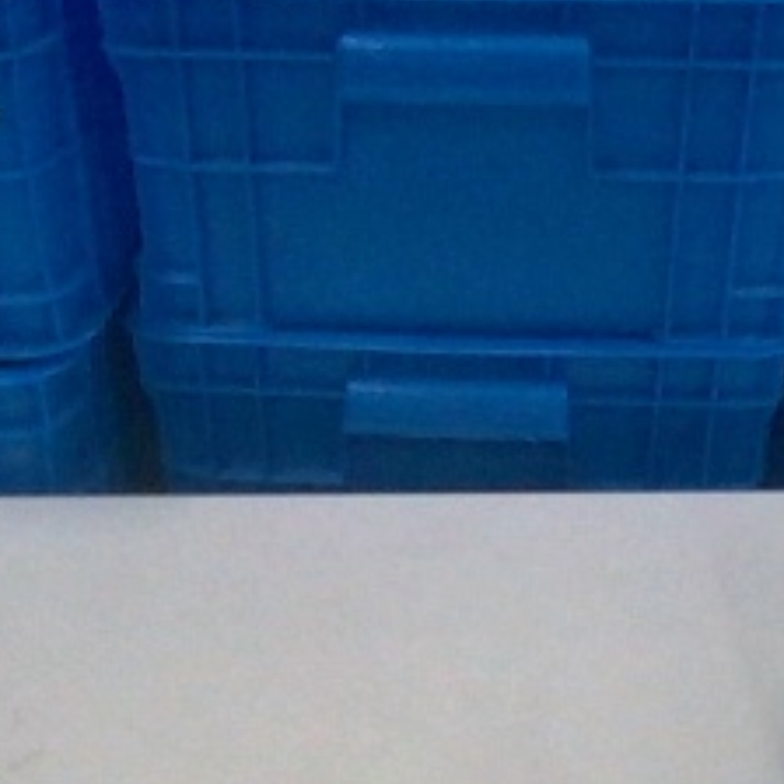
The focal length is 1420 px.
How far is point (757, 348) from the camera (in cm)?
64.1
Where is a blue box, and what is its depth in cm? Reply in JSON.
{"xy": [379, 414], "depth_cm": 64.6}
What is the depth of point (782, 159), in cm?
60.3
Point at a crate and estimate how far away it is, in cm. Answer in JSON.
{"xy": [537, 152], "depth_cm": 59.5}
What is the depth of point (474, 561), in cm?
57.7
